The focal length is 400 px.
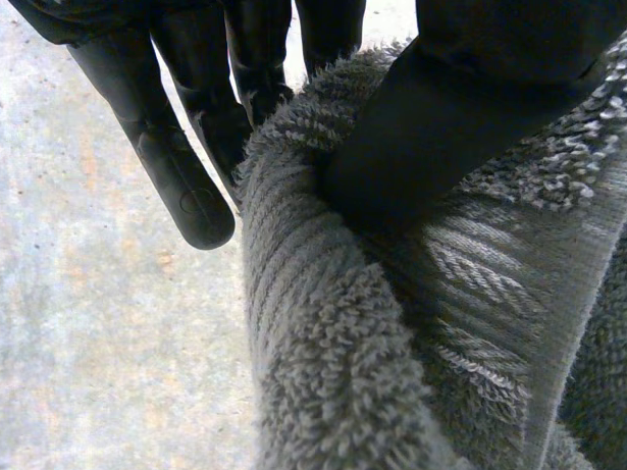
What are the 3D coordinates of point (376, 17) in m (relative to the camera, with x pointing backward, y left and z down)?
(-0.779, -0.123, -0.422)

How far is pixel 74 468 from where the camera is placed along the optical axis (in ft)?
2.092

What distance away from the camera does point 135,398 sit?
666 mm

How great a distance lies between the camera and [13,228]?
0.654 meters

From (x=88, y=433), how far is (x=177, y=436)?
0.142 meters

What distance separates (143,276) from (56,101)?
33.3 cm

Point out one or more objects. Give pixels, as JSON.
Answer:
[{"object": "cloth", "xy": [397, 330]}]

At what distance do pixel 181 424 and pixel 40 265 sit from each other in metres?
0.356

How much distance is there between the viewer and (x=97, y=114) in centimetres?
69.3

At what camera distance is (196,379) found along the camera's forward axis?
688mm

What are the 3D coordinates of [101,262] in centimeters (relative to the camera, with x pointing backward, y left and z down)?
(-67.6, 35.9, 4.7)

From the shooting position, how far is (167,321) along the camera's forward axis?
0.688 meters

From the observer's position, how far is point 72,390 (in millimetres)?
649

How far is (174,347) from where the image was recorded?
2.252 ft

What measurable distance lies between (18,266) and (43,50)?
0.369m
